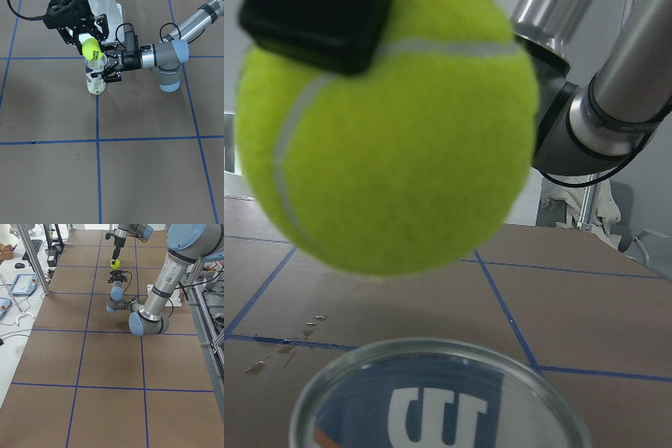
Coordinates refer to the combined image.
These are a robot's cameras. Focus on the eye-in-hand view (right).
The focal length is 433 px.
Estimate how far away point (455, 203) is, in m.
0.098
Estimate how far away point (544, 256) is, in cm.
104.1
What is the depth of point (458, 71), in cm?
8.9
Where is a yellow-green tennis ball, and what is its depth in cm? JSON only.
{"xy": [385, 139], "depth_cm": 8.5}
